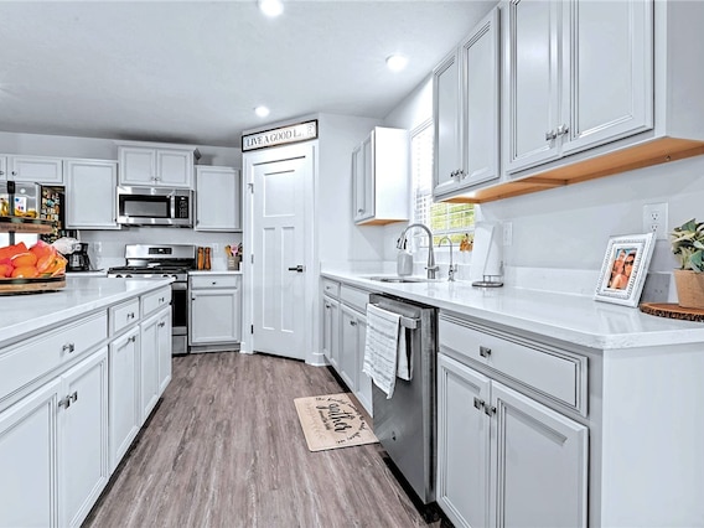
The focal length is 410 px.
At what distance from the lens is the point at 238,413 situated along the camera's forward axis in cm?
284

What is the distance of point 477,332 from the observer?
140cm

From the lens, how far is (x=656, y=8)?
3.65 feet

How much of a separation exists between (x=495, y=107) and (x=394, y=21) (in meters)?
1.07

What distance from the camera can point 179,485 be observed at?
1964 mm

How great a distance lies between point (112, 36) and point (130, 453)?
8.51 ft

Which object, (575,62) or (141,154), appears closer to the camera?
(575,62)

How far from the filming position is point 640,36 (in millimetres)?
1150

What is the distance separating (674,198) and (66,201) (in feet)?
17.8

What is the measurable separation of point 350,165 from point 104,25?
7.53 ft

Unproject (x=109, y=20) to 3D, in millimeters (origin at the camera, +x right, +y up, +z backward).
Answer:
(-1481, 1489, -2513)

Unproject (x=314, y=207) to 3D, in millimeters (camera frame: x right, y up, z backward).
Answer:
(-381, 569, -4139)

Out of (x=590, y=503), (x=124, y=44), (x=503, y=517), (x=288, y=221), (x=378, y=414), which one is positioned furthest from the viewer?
(x=288, y=221)

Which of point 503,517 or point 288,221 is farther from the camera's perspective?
point 288,221

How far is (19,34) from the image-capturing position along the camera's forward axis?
2682 mm

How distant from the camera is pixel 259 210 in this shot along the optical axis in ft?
14.8

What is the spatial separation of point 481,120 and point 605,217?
71 cm

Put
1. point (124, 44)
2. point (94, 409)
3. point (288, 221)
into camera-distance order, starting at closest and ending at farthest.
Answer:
point (94, 409), point (124, 44), point (288, 221)

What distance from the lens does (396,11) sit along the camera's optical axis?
2385 mm

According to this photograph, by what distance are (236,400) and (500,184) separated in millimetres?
2415

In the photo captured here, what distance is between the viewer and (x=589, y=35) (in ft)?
4.35

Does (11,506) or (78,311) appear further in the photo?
(78,311)

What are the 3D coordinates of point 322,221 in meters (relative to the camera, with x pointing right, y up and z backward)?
(-0.29, 0.43, -4.13)
